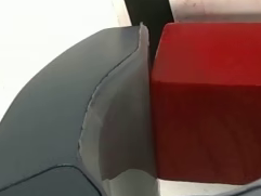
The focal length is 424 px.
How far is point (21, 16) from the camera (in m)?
0.187
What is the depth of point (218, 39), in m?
0.139
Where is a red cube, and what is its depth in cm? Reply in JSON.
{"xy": [219, 100], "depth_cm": 11.8}
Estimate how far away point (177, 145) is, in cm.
12.7
